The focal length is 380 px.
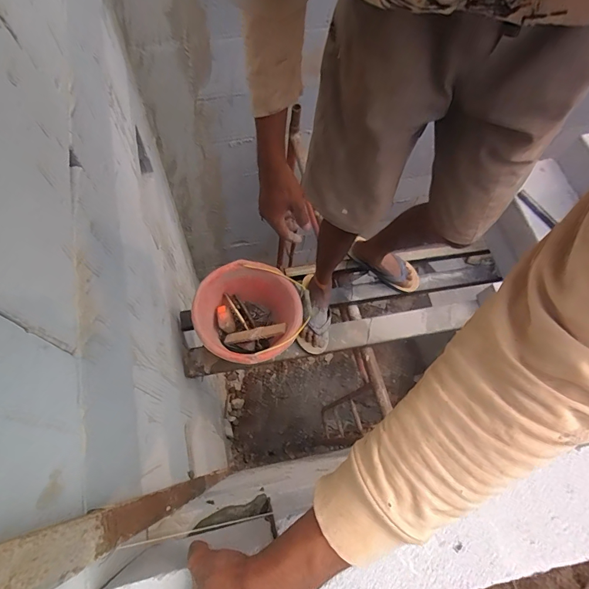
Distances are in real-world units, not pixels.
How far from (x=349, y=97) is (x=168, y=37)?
3.090 ft

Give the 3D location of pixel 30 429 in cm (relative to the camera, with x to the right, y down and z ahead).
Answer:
(-22.2, 11.3, 28.8)

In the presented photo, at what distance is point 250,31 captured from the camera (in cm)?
48.5

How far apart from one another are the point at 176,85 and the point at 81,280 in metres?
1.23

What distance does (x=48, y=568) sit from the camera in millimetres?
215

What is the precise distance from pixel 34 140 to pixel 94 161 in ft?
0.73

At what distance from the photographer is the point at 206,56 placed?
134.0 centimetres

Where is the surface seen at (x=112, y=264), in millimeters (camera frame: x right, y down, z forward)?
(-304, -47, 606)

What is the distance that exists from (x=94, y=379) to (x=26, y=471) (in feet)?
0.55

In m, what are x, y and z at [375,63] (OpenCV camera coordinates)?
(0.110, -0.326, 0.582)

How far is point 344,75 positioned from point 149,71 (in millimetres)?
1035

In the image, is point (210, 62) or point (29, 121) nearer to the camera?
point (29, 121)

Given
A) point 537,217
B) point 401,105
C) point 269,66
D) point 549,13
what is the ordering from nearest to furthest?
point 549,13 < point 269,66 < point 401,105 < point 537,217

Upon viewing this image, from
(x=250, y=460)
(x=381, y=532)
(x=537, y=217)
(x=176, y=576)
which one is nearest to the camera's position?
(x=381, y=532)

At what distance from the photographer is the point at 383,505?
23.6 centimetres

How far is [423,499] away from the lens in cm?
23.2

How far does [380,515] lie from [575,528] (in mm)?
283

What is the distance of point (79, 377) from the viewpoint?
1.291ft

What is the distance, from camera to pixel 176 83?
1.41 meters

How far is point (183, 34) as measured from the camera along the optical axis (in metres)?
1.26

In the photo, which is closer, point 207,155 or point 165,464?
point 165,464

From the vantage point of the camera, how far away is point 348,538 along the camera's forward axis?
0.24 meters

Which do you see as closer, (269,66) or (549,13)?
(549,13)
